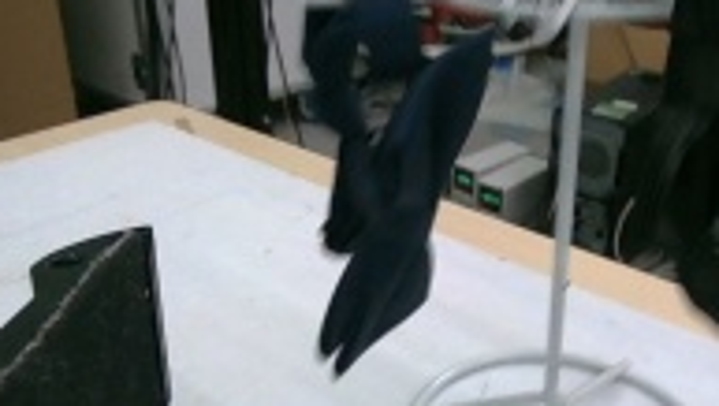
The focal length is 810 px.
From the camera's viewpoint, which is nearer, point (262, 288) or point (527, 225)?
point (262, 288)

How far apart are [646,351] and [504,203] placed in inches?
57.15

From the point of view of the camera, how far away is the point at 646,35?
247.9 centimetres

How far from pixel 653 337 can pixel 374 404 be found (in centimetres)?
15.8

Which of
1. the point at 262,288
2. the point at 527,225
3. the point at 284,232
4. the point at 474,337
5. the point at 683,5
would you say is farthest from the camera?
the point at 527,225

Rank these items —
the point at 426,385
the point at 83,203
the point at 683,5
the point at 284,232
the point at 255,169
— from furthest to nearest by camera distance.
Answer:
the point at 255,169, the point at 83,203, the point at 284,232, the point at 426,385, the point at 683,5

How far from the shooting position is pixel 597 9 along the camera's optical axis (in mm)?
247

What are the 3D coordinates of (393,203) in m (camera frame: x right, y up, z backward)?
(0.010, 0.000, -0.228)

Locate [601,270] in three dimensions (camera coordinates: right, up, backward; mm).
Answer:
(160, -44, -524)

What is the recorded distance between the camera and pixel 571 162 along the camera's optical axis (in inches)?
11.02

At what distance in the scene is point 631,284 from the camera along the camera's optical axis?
50.5 centimetres

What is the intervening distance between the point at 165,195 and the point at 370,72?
40.4cm

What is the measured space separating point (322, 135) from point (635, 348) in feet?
7.241

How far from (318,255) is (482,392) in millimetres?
167

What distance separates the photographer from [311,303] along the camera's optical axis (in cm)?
46.6

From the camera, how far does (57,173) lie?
2.131 ft

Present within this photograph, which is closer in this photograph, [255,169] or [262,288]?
[262,288]

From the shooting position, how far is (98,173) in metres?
0.648

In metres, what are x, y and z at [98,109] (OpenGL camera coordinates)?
(-0.801, 0.286, -2.566)

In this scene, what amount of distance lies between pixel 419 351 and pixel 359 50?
0.226 m

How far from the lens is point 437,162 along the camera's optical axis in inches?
8.68

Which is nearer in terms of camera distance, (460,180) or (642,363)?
(642,363)

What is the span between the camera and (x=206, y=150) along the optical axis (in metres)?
0.688
